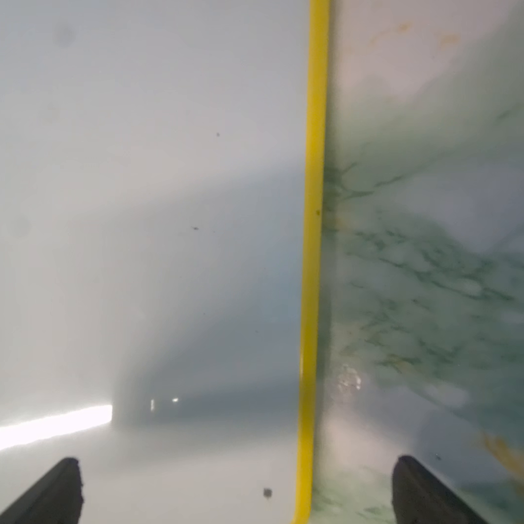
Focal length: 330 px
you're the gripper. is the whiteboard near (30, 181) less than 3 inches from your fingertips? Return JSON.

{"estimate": false}

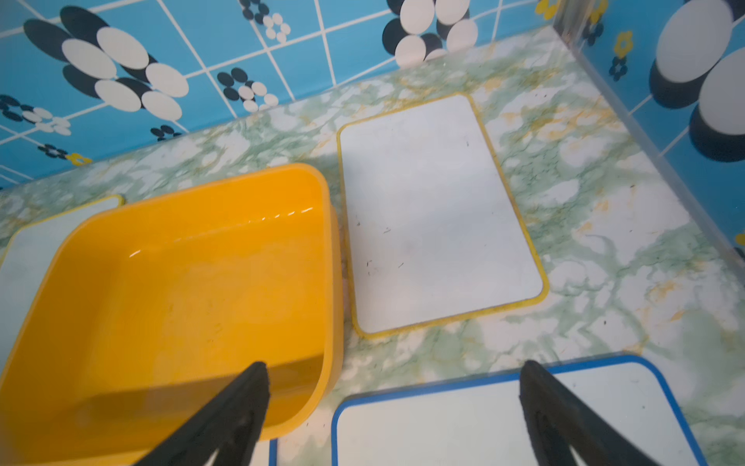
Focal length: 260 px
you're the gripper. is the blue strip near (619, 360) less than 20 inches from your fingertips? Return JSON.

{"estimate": true}

